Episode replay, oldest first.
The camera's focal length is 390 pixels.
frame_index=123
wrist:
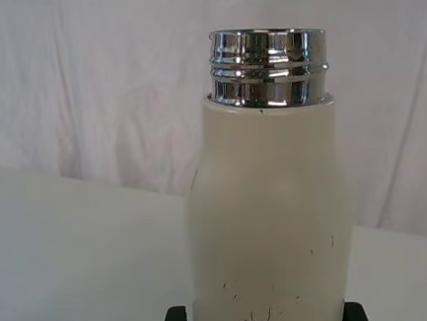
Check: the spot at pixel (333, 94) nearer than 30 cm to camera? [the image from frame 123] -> no
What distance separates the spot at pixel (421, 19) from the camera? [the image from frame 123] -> approx. 40.6 cm
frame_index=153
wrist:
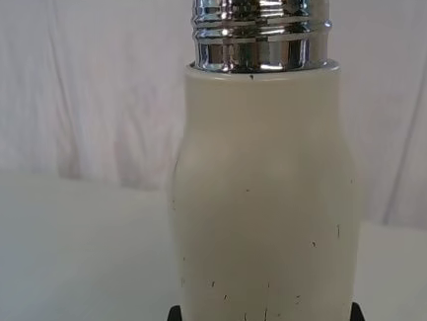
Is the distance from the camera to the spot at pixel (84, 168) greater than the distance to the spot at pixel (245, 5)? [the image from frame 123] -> yes
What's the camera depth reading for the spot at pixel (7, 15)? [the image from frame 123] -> approx. 67.8 cm
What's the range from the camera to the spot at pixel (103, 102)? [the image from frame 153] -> approx. 63.9 cm
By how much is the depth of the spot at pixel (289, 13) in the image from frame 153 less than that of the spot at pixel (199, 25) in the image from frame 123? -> 43.1 cm
